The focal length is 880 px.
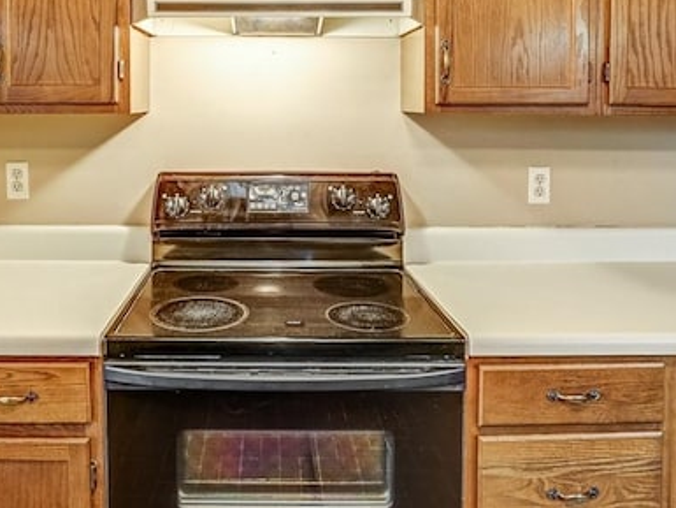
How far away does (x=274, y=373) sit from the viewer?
1713mm

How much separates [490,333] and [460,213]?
774 millimetres

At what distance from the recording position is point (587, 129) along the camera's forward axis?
2.48 metres

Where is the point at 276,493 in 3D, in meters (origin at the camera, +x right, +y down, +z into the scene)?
(-0.12, 0.46, 1.72)

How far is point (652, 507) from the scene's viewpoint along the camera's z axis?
181 cm

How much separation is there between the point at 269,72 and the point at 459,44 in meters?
0.58

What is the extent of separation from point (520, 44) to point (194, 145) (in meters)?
0.92

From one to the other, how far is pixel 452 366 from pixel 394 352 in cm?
12

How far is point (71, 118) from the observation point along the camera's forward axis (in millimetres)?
2414

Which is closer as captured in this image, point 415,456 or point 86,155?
point 415,456

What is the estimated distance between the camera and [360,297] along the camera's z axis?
6.88ft

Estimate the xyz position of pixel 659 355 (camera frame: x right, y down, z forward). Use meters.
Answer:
(0.63, 0.20, 1.78)

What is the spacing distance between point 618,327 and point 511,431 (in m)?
0.30

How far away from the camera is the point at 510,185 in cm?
249

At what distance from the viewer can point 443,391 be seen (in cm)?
174

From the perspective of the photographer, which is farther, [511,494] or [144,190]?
[144,190]

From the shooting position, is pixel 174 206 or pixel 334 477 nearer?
pixel 334 477

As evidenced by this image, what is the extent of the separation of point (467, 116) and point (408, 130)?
17 centimetres

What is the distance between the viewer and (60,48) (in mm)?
2044

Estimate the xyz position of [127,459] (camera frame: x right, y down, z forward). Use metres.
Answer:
(-0.41, 0.40, 1.72)

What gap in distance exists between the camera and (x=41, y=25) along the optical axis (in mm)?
2034
